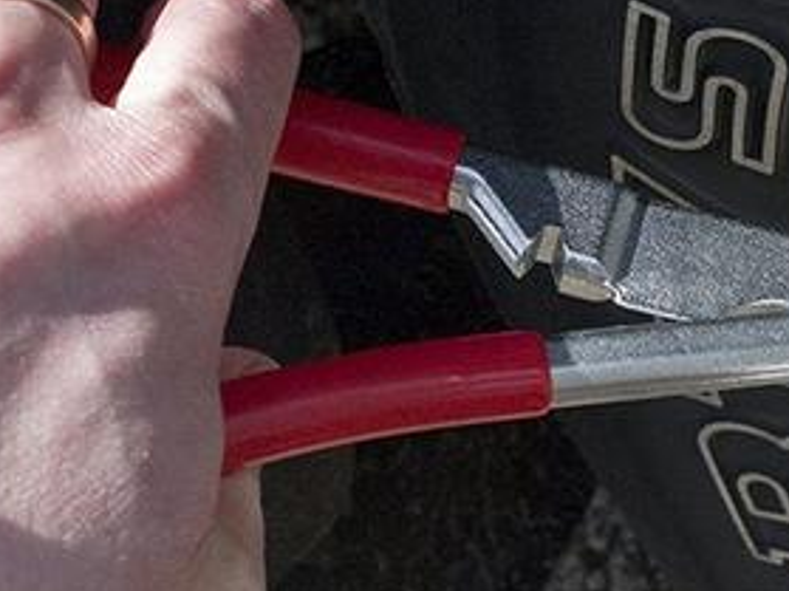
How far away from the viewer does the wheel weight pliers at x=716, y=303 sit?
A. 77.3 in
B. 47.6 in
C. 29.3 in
C.
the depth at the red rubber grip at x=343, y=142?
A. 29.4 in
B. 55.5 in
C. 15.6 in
A.
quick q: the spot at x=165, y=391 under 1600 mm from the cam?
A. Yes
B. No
A.
